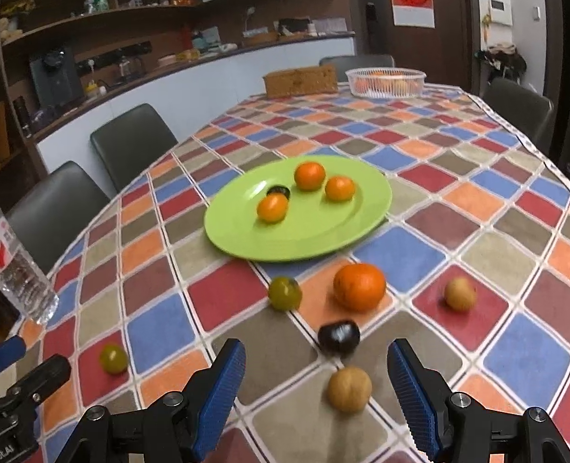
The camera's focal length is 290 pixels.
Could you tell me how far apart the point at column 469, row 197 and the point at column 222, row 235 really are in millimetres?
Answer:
302 millimetres.
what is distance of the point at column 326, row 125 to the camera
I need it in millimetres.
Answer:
593 millimetres.
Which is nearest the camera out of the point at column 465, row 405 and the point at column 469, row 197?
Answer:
The point at column 465, row 405.
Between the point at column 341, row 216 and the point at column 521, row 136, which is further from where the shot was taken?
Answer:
The point at column 521, row 136.
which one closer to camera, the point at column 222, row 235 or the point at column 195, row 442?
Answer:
The point at column 195, row 442.
